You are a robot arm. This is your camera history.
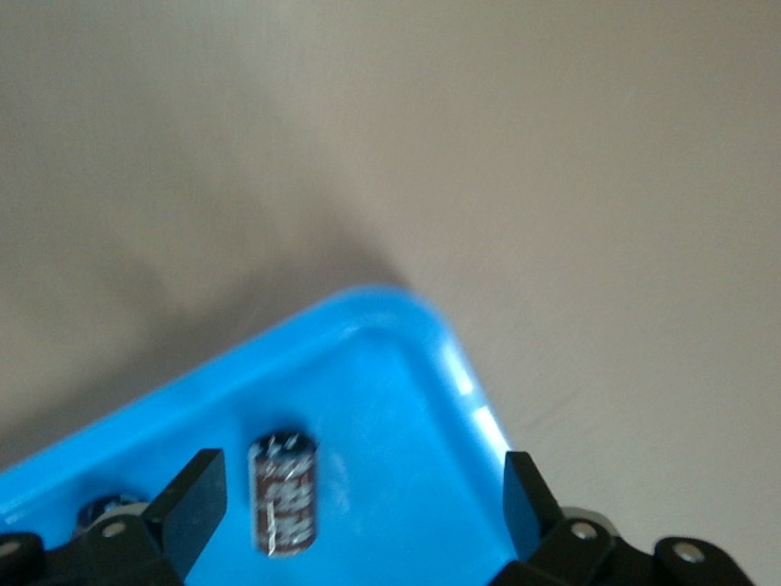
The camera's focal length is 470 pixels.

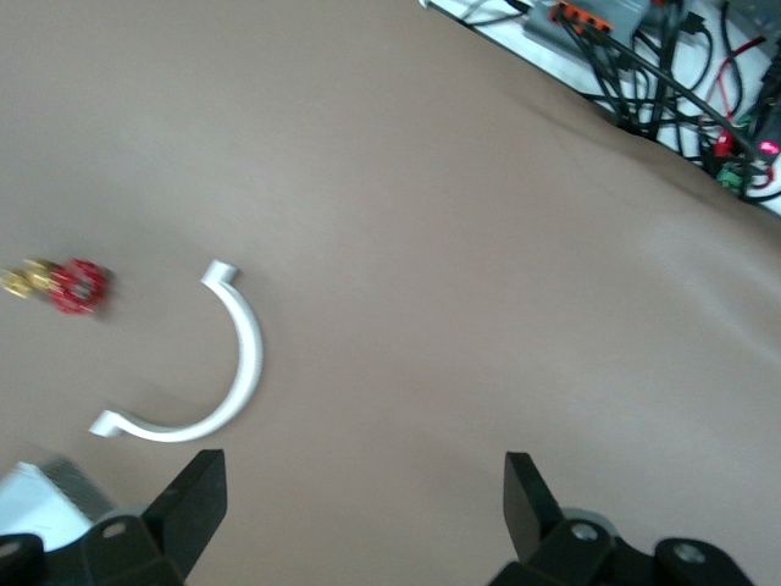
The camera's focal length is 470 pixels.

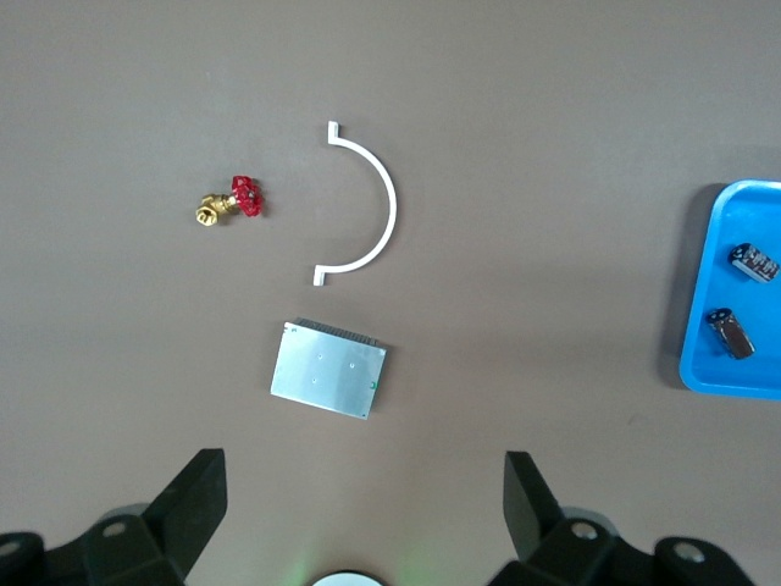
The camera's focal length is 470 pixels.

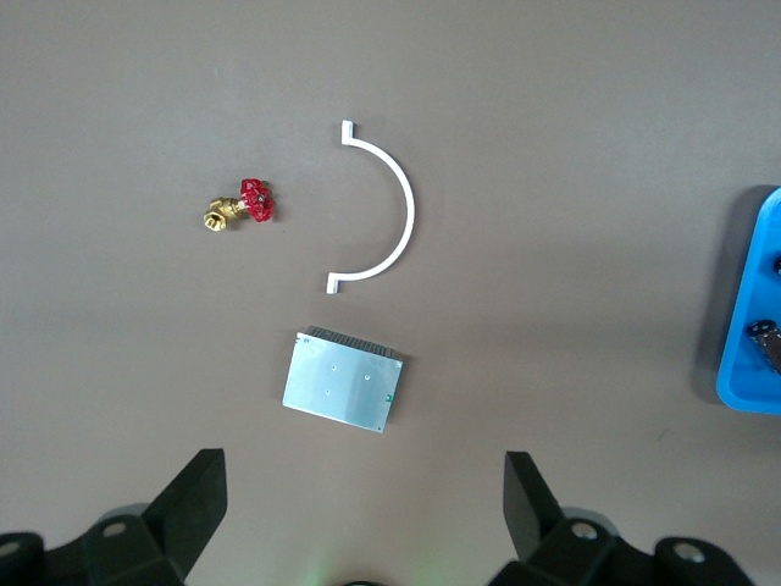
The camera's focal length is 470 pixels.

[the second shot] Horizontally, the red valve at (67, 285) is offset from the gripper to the left.
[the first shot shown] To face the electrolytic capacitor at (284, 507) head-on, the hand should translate 3.5 cm to the left and 2.7 cm down.
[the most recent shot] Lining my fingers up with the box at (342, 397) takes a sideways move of 5.4 cm to the left.
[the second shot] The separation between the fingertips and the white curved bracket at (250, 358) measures 30.3 cm.
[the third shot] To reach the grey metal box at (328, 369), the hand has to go left.
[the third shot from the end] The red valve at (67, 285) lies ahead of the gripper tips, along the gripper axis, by 25.2 cm.
